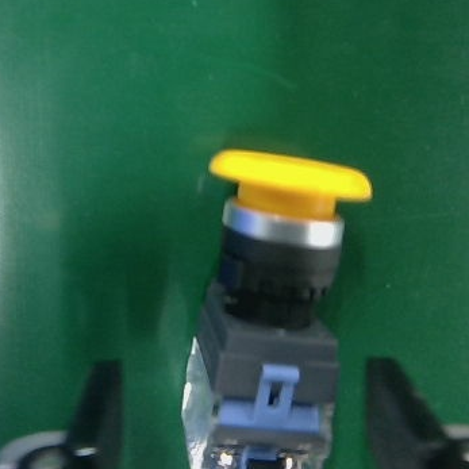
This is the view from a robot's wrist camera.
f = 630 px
Operator: In the robot's wrist image, does the tool tip move up or down to aim at the yellow mushroom-capped push-button switch at (295, 187)? Answer in a sentence.
Robot: Judging by the wrist camera, the tool tip reaches alignment with the yellow mushroom-capped push-button switch at (295, 187) by moving up.
Operator: How far does the yellow mushroom-capped push-button switch at (295, 187) lie from the point of view of this shot (inches)? A rough figure will do. Answer in a sentence.
Robot: Along the camera's viewing axis, the yellow mushroom-capped push-button switch at (295, 187) is 6in out.
Operator: Left of the end effector or right of it, where's the yellow mushroom-capped push-button switch at (295, 187)? Answer in a sentence.
Robot: The yellow mushroom-capped push-button switch at (295, 187) is positioned to the gripper's right.
